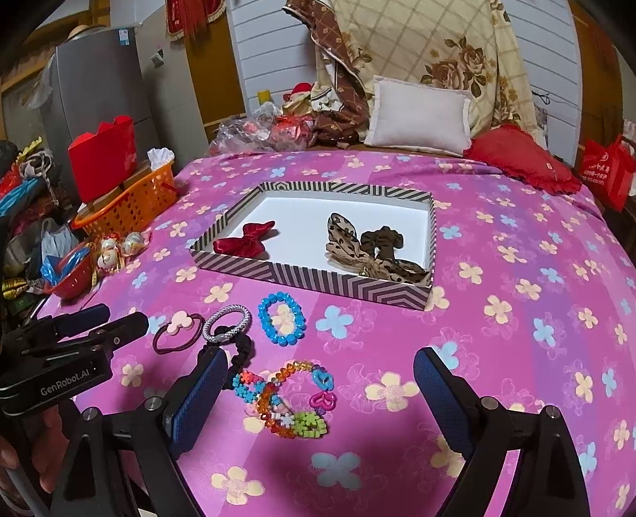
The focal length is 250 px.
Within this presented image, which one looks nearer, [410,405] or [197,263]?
[410,405]

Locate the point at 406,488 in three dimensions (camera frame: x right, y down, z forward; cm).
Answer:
(6.8, 16.9, 12.0)

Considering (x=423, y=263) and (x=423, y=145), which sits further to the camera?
(x=423, y=145)

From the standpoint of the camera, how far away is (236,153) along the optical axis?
2.889ft

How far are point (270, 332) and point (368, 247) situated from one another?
0.158 metres

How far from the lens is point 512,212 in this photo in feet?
1.296

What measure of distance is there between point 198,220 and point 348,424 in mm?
454

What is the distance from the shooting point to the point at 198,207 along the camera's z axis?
561 mm

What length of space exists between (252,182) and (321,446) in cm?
60.4

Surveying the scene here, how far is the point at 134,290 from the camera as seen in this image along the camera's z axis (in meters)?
0.348

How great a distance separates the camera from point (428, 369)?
9.2 cm

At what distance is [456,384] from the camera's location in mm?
74

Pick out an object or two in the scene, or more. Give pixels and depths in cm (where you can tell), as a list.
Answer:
- dark brown scrunchie [382, 239]: 31.3 cm
- multicoloured bead bracelet [288, 397]

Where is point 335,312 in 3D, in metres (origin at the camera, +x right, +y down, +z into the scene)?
(0.019, 0.058, 0.268)

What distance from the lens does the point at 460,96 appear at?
2.572 ft

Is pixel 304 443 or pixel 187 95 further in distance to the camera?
pixel 187 95

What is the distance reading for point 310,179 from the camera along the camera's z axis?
580 mm

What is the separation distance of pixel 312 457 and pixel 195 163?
0.966m
